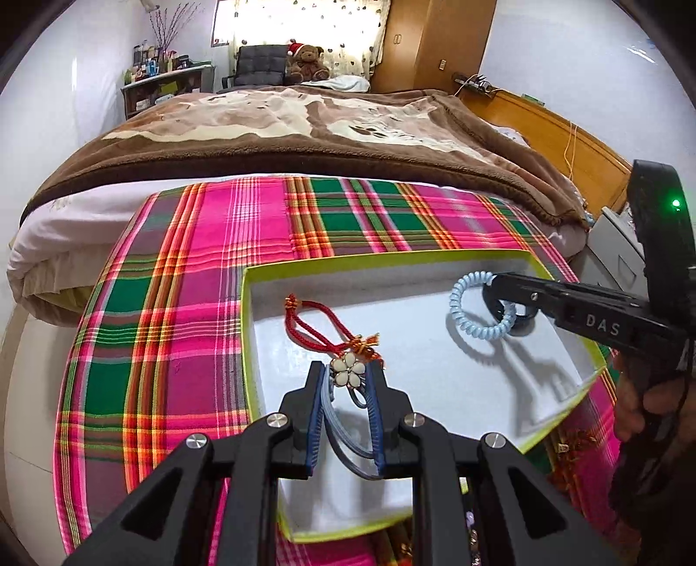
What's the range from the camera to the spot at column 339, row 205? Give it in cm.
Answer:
Around 28 centimeters
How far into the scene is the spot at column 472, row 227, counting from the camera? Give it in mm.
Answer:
Around 302 millimeters
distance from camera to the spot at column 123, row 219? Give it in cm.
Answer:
Around 30 centimeters
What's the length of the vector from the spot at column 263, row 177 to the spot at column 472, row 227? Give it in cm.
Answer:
Around 27 centimeters
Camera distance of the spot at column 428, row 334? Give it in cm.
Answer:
Around 18 centimeters
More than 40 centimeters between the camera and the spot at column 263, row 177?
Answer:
No
